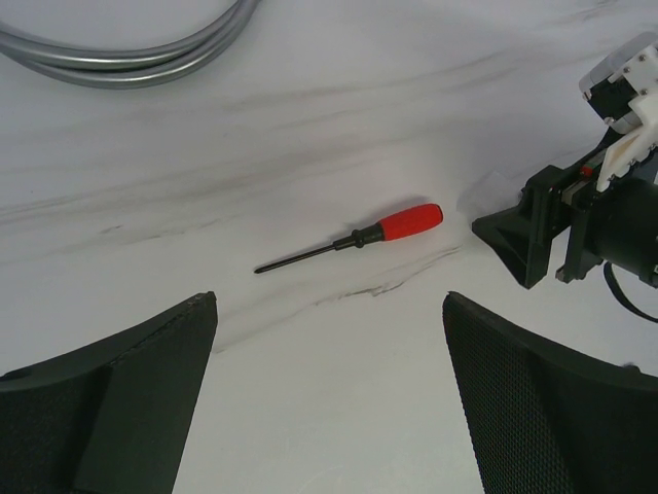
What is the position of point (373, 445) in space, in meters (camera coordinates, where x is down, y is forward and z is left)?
(0.154, 0.313, -0.035)

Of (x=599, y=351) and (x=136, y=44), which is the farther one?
(x=599, y=351)

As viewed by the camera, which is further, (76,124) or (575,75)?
(575,75)

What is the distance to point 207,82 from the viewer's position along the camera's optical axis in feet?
1.152

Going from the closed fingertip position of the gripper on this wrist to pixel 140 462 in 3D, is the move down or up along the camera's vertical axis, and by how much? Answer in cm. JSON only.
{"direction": "down", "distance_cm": 3.6}

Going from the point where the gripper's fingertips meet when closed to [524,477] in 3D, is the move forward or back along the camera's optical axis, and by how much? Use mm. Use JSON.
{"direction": "back", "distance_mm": 71}

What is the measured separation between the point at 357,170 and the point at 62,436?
31.6cm

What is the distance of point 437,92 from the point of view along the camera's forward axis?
401mm

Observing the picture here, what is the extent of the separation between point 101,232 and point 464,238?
1.004ft

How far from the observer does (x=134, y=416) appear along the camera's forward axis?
9.8 cm

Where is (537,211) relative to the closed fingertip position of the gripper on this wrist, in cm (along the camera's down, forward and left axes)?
(-4.2, 11.0, -14.2)

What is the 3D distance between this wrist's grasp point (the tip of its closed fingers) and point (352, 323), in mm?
188

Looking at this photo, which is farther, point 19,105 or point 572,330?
point 572,330

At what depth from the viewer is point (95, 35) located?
0.337 metres

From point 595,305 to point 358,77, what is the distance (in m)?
0.317

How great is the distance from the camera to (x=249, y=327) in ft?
1.028

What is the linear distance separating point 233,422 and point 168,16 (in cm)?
34.7

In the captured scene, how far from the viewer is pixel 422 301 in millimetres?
348

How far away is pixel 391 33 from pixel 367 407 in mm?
356

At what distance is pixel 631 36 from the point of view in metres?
0.480

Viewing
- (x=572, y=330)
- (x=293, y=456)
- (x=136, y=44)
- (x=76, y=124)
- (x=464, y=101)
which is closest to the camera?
(x=293, y=456)

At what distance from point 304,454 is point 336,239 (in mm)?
170

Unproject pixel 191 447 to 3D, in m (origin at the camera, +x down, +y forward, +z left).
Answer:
(0.143, 0.287, 0.099)

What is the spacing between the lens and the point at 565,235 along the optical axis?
1.296 ft

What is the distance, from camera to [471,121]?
402 millimetres

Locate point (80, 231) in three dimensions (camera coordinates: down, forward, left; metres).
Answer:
(-0.013, 0.303, 0.189)

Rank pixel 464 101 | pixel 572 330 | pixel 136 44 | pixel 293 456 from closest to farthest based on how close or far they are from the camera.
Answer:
pixel 293 456 → pixel 136 44 → pixel 572 330 → pixel 464 101
